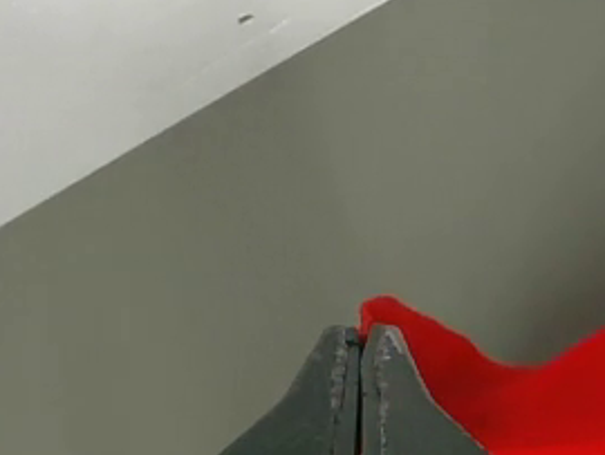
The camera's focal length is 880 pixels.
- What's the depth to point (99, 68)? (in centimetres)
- 35.7 cm
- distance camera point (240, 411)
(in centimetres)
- 36.2 cm
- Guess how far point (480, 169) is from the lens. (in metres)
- 0.331 m
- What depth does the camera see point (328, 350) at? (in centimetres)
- 12.9 cm
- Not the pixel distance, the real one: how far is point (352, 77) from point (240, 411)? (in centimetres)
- 14.6 cm
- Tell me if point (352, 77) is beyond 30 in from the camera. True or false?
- false
